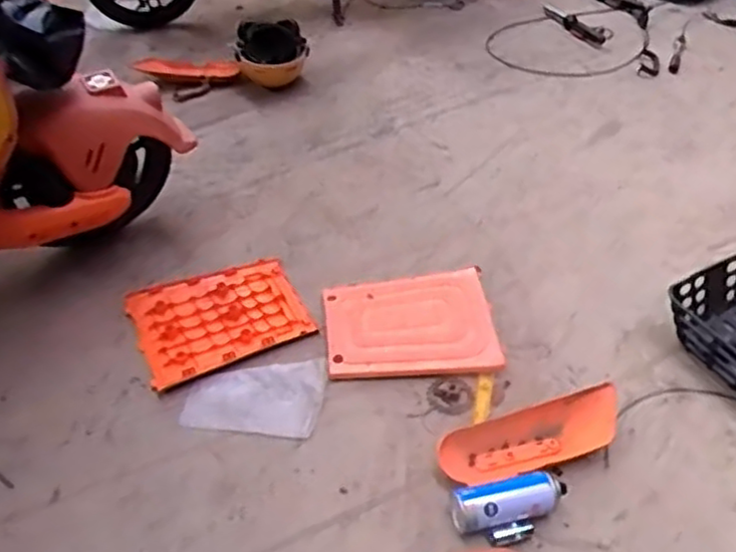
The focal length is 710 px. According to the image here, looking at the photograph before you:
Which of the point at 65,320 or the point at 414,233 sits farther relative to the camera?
the point at 414,233

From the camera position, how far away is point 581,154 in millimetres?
2063

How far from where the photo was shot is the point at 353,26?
8.670 feet

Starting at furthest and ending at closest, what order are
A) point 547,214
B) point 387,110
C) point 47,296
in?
point 387,110 → point 547,214 → point 47,296

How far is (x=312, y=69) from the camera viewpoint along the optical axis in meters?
2.182

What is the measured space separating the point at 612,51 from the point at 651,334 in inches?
59.12

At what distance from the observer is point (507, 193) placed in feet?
6.105

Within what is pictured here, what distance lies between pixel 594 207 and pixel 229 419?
107.6cm

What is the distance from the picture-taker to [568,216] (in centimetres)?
178.4

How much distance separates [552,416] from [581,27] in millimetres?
1919

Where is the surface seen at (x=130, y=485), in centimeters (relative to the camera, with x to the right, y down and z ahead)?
(-39.2, 34.5, 117.1)

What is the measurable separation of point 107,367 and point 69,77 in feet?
1.712

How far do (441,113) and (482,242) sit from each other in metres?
0.629

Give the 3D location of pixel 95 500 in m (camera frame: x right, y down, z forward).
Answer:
(-0.442, 0.364, 1.153)

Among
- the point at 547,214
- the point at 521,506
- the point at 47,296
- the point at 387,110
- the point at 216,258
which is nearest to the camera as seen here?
the point at 521,506

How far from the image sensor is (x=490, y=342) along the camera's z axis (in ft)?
4.655

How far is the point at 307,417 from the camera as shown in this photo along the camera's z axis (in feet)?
4.251

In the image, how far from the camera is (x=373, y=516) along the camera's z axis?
3.802 feet

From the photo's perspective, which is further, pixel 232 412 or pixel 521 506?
pixel 232 412

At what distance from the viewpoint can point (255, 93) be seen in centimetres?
201.8

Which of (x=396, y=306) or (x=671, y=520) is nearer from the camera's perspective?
(x=671, y=520)

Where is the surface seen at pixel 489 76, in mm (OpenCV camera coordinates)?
(418, -685, 2444)

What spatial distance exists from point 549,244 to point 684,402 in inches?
18.88
